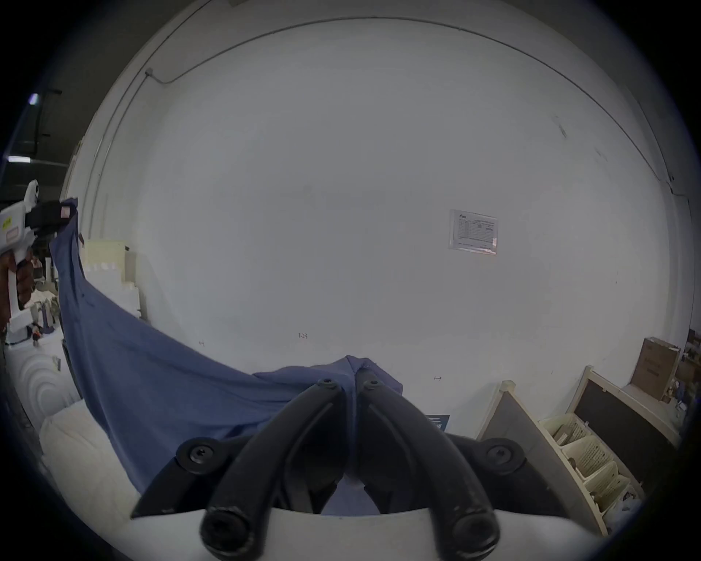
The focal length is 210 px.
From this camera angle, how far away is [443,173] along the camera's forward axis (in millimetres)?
727

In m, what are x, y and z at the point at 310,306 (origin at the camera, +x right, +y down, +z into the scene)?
(-0.166, 0.108, 0.849)

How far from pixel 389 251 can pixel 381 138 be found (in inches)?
19.55

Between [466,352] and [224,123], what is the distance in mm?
1777

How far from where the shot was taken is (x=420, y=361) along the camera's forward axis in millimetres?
804

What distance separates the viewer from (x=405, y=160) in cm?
74.5

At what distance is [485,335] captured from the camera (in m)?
0.754

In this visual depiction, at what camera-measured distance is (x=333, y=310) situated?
83.7 cm

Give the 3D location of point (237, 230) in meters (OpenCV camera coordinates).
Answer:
(-0.540, -0.240, 0.877)

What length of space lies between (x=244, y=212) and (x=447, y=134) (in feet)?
3.277

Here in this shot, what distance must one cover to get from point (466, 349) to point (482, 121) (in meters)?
1.069

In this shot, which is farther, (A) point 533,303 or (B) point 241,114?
(B) point 241,114

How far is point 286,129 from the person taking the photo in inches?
31.87

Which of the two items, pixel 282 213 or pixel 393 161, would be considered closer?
pixel 393 161

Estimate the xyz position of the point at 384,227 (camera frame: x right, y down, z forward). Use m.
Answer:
(0.131, -0.205, 0.782)

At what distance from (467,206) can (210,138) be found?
56.97 inches

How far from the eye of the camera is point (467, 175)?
71.1 cm

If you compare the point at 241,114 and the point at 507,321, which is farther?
the point at 241,114

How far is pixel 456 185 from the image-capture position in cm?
72.4

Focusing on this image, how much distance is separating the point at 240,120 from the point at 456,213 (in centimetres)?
124.0

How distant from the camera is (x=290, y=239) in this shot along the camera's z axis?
84.1 centimetres
